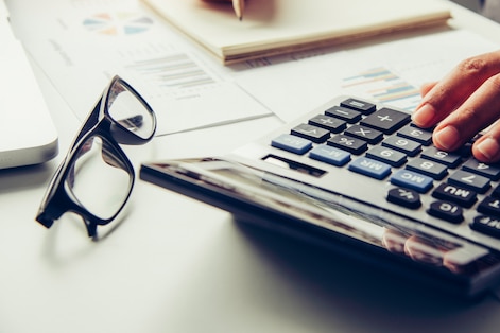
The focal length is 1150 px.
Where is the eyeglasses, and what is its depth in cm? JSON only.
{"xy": [100, 159], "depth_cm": 65.6}
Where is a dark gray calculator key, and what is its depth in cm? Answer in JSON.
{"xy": [386, 120], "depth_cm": 65.4}
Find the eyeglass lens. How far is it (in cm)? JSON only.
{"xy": [99, 177], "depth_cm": 63.8}
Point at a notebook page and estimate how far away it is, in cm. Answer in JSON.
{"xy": [300, 10], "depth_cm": 86.6}
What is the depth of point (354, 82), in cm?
76.9
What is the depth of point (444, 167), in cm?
60.3
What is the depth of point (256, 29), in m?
0.824
